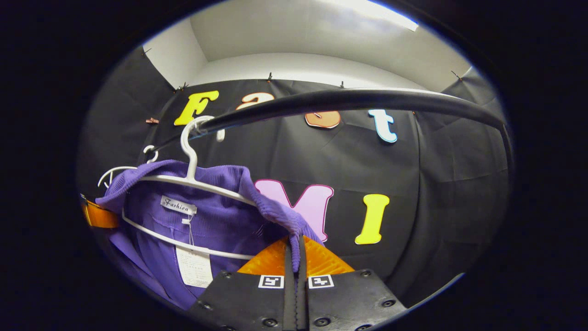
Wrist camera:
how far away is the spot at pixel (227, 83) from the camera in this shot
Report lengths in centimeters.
Estimated at 78.8 centimeters.
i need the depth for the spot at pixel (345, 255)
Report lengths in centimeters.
55.7 centimeters from the camera.
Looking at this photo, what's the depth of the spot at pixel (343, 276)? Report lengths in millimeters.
It's about 62 millimeters away.
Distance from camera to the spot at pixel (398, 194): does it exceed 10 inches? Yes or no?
Yes.
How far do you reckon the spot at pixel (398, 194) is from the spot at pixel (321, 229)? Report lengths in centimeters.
I'd say 47.2 centimeters.
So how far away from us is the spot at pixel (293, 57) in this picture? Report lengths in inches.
That's 51.7 inches.
